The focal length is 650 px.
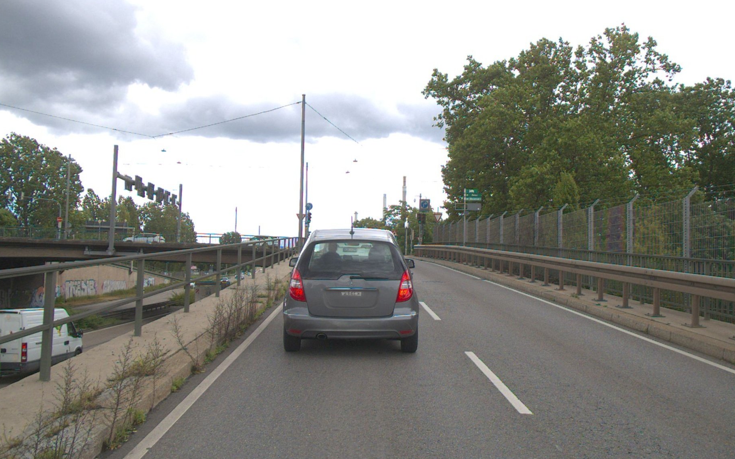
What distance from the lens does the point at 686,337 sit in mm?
9477

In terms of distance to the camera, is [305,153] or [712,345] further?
[305,153]

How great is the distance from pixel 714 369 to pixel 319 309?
471 centimetres

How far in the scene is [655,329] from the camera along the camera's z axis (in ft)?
34.0

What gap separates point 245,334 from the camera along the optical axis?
963 centimetres

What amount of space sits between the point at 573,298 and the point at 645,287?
158 cm

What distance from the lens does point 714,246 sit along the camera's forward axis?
1152 centimetres

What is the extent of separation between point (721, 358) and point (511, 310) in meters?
5.17

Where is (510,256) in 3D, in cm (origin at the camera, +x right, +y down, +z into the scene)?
(487, 88, 2217)

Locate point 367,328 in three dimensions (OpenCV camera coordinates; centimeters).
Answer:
(1, 113, 783)

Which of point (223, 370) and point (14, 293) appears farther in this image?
point (14, 293)

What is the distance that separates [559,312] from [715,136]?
5452cm

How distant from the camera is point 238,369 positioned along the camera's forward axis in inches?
286

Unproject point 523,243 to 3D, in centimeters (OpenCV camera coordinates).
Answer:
(552, 47, 2288)

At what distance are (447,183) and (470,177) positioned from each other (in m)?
1.74

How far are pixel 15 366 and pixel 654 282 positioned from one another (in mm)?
22420

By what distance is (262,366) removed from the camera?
7436mm

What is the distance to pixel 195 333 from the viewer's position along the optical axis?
344 inches

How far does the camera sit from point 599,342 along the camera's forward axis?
9.37 metres

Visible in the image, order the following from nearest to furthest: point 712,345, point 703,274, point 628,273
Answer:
point 712,345 → point 703,274 → point 628,273

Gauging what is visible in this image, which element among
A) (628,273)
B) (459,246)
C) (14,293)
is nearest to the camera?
(628,273)

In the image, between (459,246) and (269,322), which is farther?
(459,246)

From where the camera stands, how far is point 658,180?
37.0m
